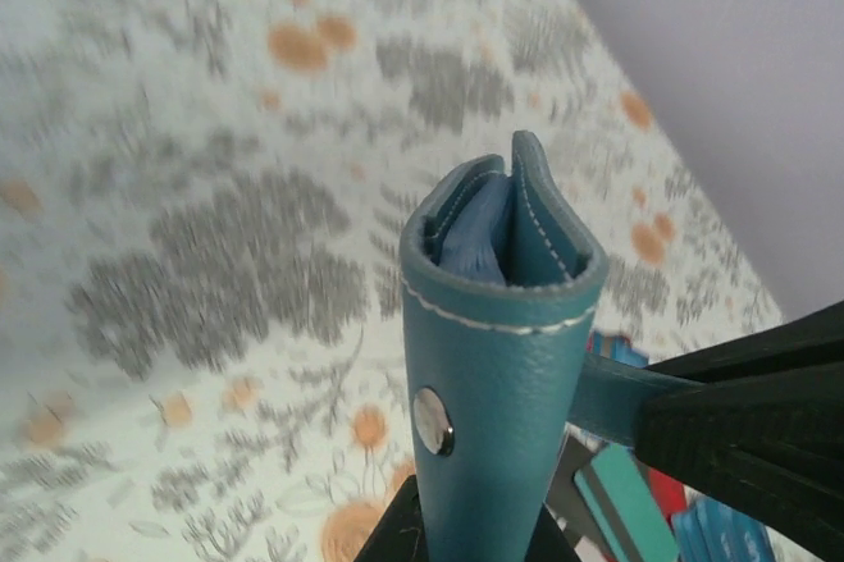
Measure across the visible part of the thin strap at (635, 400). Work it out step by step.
Real size ≈ 1.8 cm
Opposite edges: (623, 445), (644, 368)
Size in the image = √((644 - 623)² + (445 - 368)²) = 80 px
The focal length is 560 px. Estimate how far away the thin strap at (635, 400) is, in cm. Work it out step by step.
Distance = focal length × real size / size in the image = 560 × 1.8 / 80 = 12.6 cm
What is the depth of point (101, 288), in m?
0.247
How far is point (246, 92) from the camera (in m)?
0.329
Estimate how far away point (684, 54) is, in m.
0.618
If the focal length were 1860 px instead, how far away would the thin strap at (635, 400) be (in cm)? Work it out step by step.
Distance = focal length × real size / size in the image = 1860 × 1.8 / 80 = 41.9 cm
